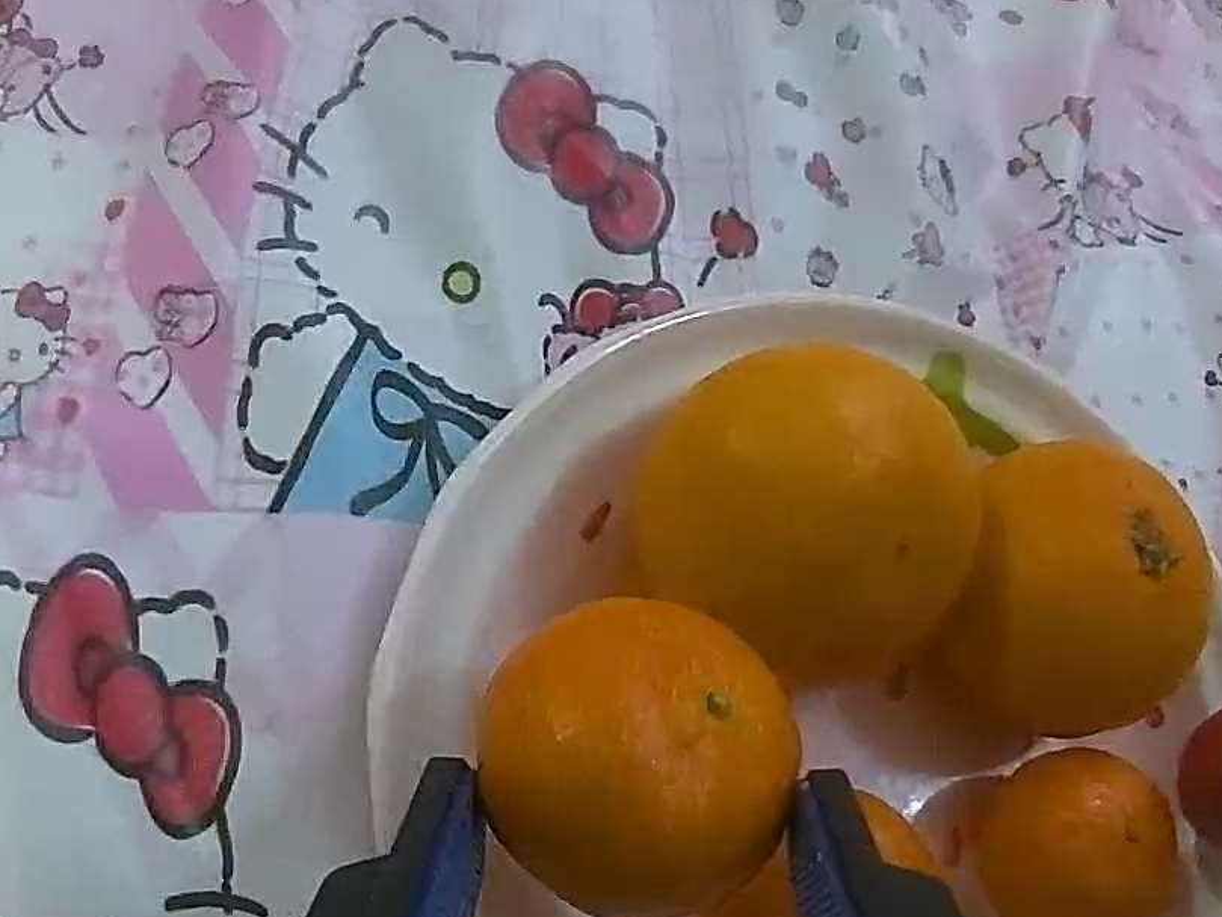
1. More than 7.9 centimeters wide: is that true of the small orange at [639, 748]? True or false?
false
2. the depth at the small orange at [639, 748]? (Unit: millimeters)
107 millimeters
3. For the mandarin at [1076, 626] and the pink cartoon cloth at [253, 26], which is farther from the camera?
the pink cartoon cloth
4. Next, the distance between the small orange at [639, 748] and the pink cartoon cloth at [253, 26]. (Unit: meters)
0.191 meters
